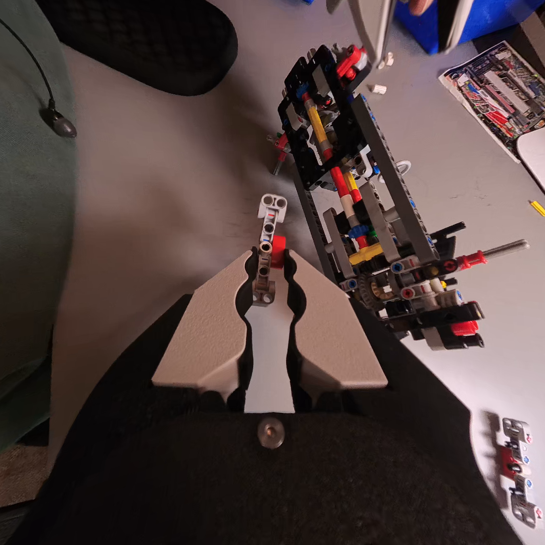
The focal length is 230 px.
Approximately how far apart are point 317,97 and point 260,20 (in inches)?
8.49

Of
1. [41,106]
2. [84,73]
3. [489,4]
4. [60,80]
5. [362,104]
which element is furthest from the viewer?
[489,4]

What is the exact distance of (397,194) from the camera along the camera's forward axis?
134mm

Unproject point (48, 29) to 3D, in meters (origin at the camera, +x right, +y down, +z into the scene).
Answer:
(-0.197, -0.214, 0.202)

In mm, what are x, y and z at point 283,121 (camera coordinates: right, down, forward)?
(10, -135, 205)

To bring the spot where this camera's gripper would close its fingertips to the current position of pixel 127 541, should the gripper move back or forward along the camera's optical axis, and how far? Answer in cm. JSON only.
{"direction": "back", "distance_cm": 11.6}

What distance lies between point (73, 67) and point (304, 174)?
251 millimetres

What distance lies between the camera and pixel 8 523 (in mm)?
179

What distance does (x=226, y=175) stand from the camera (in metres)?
0.224

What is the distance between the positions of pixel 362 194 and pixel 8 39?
26.5 centimetres

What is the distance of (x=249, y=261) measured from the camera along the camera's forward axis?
0.119m

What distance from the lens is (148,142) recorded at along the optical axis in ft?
0.712

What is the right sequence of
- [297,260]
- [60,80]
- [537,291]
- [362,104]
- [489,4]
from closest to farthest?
[297,260] < [362,104] < [60,80] < [537,291] < [489,4]

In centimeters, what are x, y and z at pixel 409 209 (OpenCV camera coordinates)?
(7.8, -3.6, 13.0)

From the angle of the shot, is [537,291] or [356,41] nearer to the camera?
[537,291]

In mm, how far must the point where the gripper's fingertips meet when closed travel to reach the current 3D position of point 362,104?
111

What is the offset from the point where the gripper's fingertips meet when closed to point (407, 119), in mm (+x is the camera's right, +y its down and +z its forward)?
(172, -180, 138)

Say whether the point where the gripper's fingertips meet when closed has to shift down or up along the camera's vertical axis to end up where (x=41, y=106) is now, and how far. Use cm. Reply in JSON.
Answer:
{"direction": "up", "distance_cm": 11.2}

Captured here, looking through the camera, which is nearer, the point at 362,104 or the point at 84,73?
the point at 362,104

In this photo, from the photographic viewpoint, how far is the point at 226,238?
0.680ft

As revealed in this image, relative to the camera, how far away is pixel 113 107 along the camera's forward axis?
220 mm

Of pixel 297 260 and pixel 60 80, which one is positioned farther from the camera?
pixel 60 80

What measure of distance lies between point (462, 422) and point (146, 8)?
49.6 cm

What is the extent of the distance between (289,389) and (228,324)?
0.431 feet

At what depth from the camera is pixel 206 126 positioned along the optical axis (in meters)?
0.233

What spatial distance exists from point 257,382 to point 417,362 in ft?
0.456

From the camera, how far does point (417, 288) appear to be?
5.10 inches
